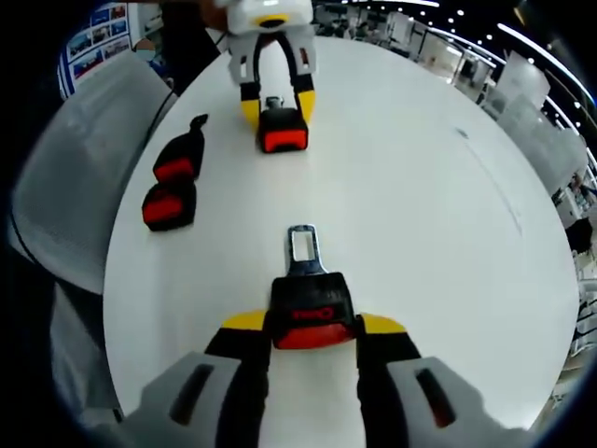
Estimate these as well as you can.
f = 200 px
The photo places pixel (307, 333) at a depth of 9.9 centimetres.
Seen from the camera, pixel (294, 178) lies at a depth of 18.6 centimetres.
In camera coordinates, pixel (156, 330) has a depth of 10.9 centimetres.
